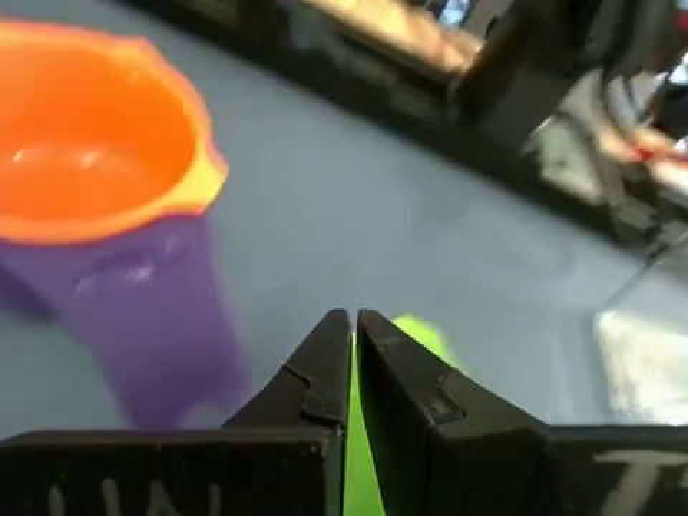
estimated 3D distance, the spot at [480, 65] to the spot at [412, 476] (inches):
9.5
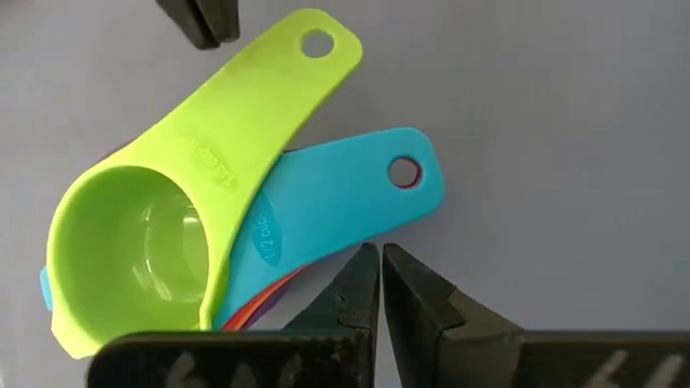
estimated 3D distance, the spot at [663, 372] to the spot at [518, 63] (inches):
4.7
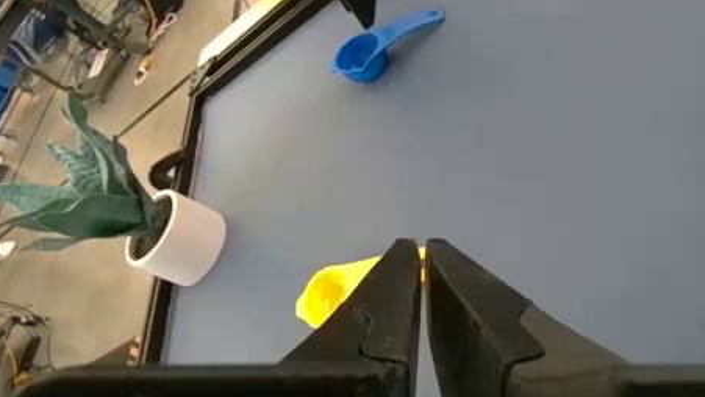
estimated 3D distance, the spot at [288, 44] to the spot at [250, 261] (inches):
14.6
